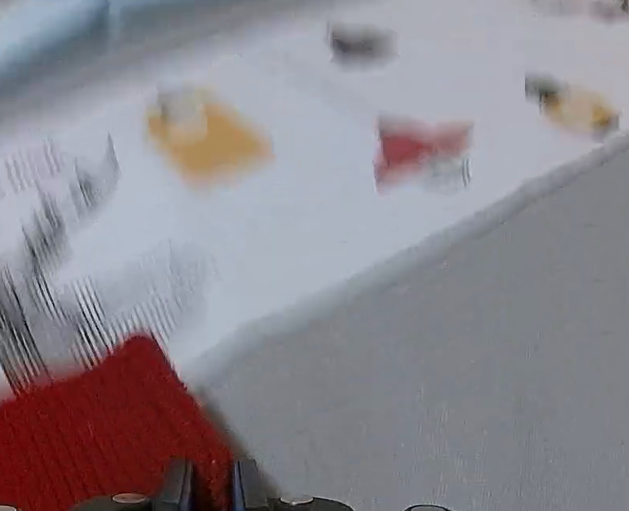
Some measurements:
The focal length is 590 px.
Seen from the camera, pixel (611,76) lies at a depth of 0.43 m.
distance from pixel (611,76) to pixel (563,33) is roughly 0.08 m
Straight-line distance, pixel (40,152) to pixel (602,273): 0.40 m.
In camera coordinates, pixel (602,273) has a depth of 0.28 m.
The scene depth at pixel (253,296) is 0.29 m.
Of pixel (40,152) and pixel (507,254), nearest the camera position is pixel (507,254).
Pixel (563,33) is at a depth of 0.49 m.
